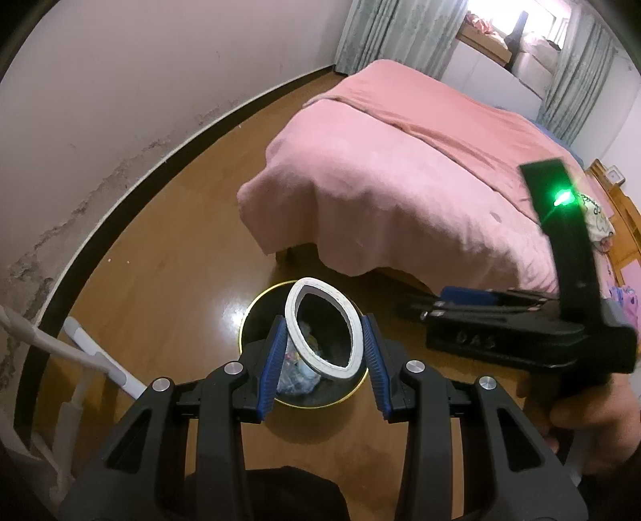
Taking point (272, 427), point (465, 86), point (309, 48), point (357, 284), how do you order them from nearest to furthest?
point (272, 427)
point (357, 284)
point (309, 48)
point (465, 86)

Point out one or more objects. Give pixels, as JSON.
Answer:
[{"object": "squashed white tape ring", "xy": [299, 333]}]

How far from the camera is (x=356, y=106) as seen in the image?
1.912 ft

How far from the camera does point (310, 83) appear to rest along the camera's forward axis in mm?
1575

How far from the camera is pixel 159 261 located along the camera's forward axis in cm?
65.5

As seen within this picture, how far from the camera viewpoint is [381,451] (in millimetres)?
477

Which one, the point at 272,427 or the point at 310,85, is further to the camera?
the point at 310,85

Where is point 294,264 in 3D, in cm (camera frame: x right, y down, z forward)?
(-7.6, 0.7, 71.4)

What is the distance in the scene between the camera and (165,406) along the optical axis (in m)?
0.054

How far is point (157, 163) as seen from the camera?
29.54 inches

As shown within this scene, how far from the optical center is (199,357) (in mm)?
545

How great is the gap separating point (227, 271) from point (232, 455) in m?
0.683

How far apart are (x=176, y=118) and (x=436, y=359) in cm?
121.0

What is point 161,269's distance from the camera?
645 millimetres

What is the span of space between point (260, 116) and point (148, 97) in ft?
2.325

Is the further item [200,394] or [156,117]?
[156,117]

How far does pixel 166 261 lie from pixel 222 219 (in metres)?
0.231

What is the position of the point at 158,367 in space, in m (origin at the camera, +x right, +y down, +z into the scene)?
(-0.422, 0.275, 0.504)
